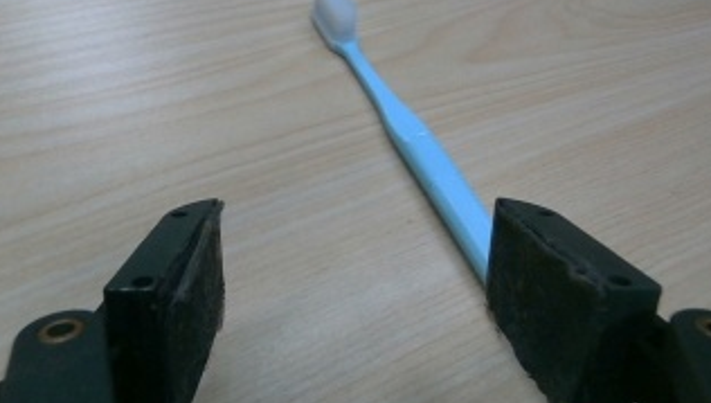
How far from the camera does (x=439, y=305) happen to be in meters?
0.133

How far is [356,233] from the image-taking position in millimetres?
142

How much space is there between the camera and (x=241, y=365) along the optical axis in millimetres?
114

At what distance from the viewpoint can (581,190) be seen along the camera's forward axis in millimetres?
170

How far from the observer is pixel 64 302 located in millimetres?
114

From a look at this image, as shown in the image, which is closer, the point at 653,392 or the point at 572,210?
the point at 653,392

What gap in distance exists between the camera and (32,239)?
12.2cm

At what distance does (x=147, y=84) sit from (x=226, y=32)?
1.62 inches

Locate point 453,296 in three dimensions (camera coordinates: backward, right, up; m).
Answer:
(-0.136, 0.026, -0.026)

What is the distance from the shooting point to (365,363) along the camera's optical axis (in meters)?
0.120

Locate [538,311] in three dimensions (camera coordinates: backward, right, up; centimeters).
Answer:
(-8.4, 3.1, -1.8)

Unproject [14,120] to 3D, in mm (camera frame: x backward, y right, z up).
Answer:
(-144, -107, 25)

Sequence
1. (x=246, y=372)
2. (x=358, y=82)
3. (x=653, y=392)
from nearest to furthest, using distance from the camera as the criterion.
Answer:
(x=653, y=392)
(x=246, y=372)
(x=358, y=82)

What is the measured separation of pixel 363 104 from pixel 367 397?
101 millimetres

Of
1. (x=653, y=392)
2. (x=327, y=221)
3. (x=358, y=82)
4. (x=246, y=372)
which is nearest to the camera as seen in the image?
(x=653, y=392)

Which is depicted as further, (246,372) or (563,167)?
(563,167)

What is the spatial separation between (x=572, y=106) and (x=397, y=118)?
7.6cm

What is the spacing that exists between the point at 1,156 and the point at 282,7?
12.2 cm

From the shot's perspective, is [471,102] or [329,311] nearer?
[329,311]

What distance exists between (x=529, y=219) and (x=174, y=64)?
137mm

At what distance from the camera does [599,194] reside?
170 mm

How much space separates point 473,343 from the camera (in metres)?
0.129

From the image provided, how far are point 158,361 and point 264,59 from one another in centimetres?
13.9
